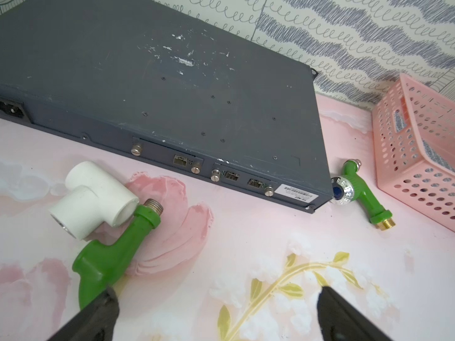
- Where does the green tap fitting at (100, 264) sit laterally compared with the fingertips, in centimetres?
- left 9.8 cm
- would 10 cm of forward travel leave the gripper short of the green tap fitting at (100, 264)
(yes/no)
- no
